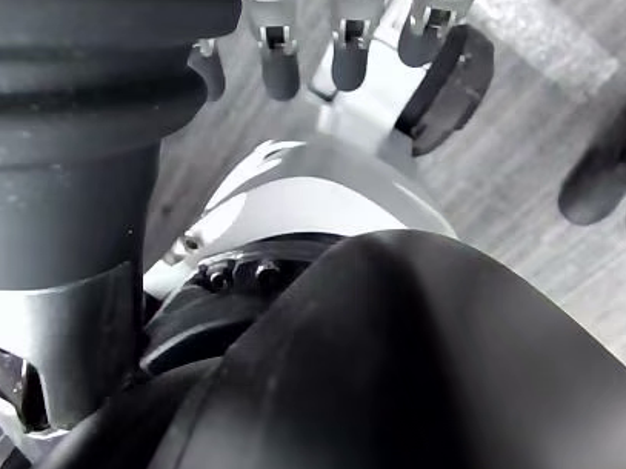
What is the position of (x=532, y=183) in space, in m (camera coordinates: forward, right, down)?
(0.630, 0.288, -0.068)

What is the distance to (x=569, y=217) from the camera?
2.071 ft

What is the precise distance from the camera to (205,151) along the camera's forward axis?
0.683 metres

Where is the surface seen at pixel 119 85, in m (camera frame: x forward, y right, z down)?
(0.052, -0.023, -0.018)

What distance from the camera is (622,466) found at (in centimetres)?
7.0

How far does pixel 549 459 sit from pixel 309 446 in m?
0.033

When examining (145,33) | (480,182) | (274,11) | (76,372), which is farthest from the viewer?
(480,182)

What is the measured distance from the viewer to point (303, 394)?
6.9cm

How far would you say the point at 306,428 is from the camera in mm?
65

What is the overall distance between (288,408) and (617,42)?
2.095 ft

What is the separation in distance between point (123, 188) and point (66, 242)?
0.010m

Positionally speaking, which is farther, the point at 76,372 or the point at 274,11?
the point at 274,11

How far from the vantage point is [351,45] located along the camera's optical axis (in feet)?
0.592

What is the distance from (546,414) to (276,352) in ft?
0.135

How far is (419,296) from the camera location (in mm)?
86

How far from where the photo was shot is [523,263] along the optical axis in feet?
2.242

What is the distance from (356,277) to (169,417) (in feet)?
0.133

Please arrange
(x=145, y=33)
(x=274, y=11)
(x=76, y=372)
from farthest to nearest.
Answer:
(x=274, y=11) > (x=76, y=372) > (x=145, y=33)

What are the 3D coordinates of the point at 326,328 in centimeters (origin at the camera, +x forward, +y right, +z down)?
(8.0, 0.2, 1.6)

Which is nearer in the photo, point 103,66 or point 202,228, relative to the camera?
point 103,66

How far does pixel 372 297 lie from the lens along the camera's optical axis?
0.281 feet

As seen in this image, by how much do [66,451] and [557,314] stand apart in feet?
0.302

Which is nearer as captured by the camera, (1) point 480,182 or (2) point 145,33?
(2) point 145,33
